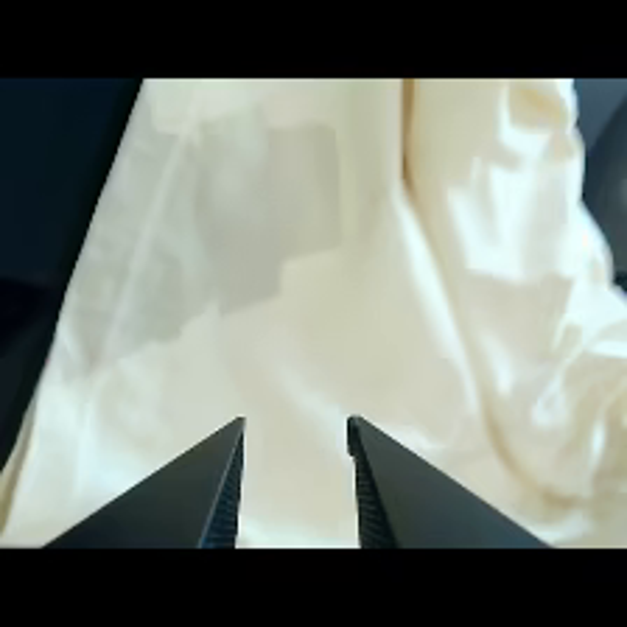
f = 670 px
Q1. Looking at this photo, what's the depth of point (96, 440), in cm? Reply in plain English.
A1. Point (96, 440) appears at a camera distance of 23.6 cm.

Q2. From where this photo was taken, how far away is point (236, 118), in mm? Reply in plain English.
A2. Point (236, 118) lies at roughly 252 mm from the camera.

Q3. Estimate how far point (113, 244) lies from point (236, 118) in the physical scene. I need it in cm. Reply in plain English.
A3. In the real scene, point (236, 118) and point (113, 244) are separated by 6.8 cm, point to point.

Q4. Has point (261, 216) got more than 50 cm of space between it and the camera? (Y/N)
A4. N

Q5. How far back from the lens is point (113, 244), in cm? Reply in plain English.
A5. The camera sees point (113, 244) at a depth of 22.9 cm.

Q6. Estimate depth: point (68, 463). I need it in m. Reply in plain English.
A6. The z-distance from the camera to point (68, 463) is 0.229 m.

